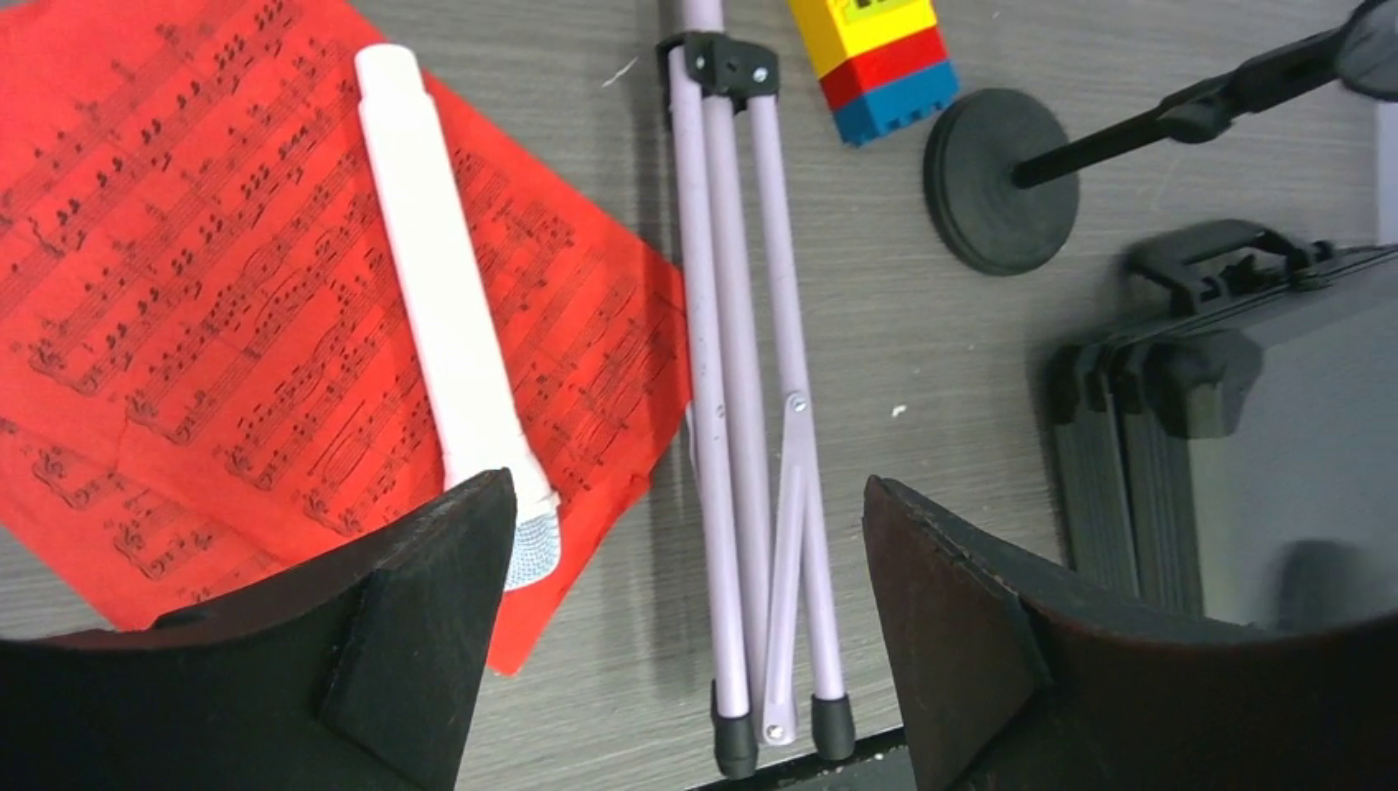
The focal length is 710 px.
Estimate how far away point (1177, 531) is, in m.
0.389
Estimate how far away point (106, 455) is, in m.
0.269
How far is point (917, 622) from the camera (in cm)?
11.4
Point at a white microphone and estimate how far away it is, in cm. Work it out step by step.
Position in the image: (409, 160)
Opposite edges: (363, 50), (530, 583)
Apparent size = √((530 − 363)² + (583 − 50)²) = 559 px
Real size ≈ 23.2 cm
Depth = focal length × real size ÷ apparent size = 710 × 23.2 ÷ 559 = 29.5 cm
